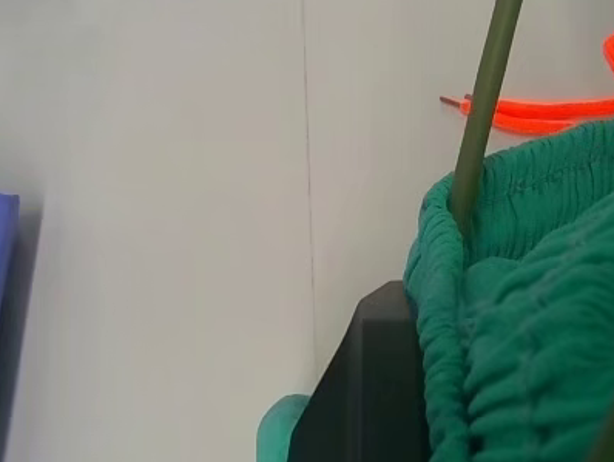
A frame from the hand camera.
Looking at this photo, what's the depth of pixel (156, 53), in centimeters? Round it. Approximately 39 cm.
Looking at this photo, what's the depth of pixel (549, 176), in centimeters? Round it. Approximately 11 cm.
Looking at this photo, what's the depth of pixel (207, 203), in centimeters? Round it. Approximately 33 cm.
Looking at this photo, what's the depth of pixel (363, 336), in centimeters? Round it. Approximately 7 cm.
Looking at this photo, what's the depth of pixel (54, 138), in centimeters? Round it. Approximately 42 cm.
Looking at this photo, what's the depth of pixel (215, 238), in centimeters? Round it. Approximately 32 cm.
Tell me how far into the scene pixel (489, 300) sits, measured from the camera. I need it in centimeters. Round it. Estimated at 7 cm.
